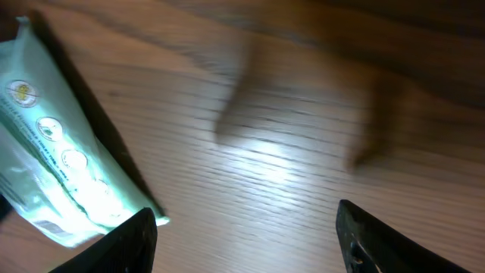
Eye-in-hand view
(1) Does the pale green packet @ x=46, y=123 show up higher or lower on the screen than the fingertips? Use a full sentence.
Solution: The pale green packet @ x=46, y=123 is higher in the 2D image.
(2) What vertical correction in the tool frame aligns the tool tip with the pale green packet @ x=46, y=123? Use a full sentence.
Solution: The TCP, moving up or down in the tool frame to center on the pale green packet @ x=46, y=123, needs to go 1.0 in up.
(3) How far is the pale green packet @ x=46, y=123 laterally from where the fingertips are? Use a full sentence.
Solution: For the fingers to line up with the pale green packet @ x=46, y=123, the hand should shift 3.8 in left.
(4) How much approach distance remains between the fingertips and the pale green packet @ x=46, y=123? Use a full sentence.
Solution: The gripper's remaining advance to be level with the pale green packet @ x=46, y=123 is 1.5 in.
